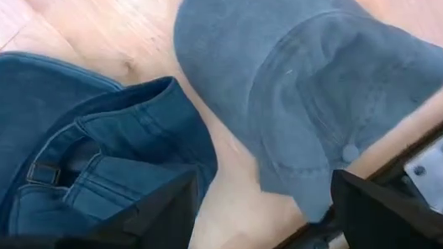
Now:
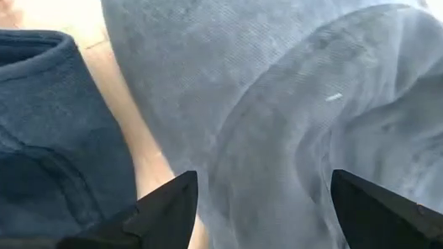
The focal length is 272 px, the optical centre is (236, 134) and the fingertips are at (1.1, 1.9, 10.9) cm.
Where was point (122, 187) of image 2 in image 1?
[204, 145]
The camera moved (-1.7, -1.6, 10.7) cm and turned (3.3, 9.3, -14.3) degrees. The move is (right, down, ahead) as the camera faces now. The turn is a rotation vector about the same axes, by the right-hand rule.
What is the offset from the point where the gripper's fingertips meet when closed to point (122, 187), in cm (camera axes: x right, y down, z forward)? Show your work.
Match in image 1: (204, 145)
Lens distortion: small
Corrected for the turn = (204, 145) rotated by (-3.3, -9.3, 14.3) degrees = (154, 147)
Shift in y = 147 - 187 = -40 px
Pixels from centre = 147 - 134 = 13 px
Depth = (focal length · move down - pixels from centre · move ahead) / shift = (272 · (-1.6) - 13 · 10.7) / (-40) = (-435.2 - 139.1) / (-40) = -574.3 / (-40) = 14.4 cm
Right of the camera = (x - centre x) · depth / focal length = (122 - 236) · 14.4 / 272 = -6.0 cm
Down from the camera = (y - centre y) · depth / focal length = (187 - 134) · 14.4 / 272 = 2.8 cm
From the fingertips = (right, down, depth) - fingertips = (-6.0, 2.8, 14.4) - (1.1, 1.9, 10.9) = (-7.1, 0.9, 3.5) cm
Between the fingers? no
